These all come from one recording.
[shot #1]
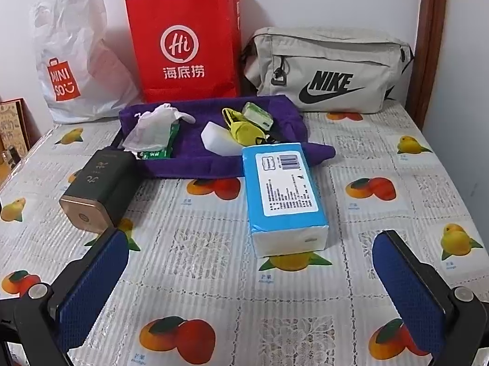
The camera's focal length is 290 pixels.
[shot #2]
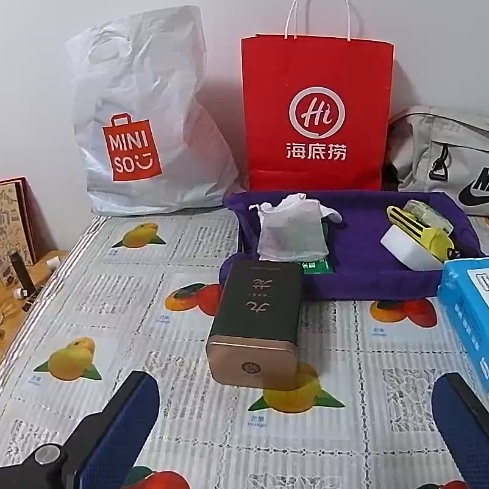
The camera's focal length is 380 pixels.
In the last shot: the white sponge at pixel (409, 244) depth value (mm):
421
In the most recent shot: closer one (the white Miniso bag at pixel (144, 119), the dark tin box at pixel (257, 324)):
dark tin box
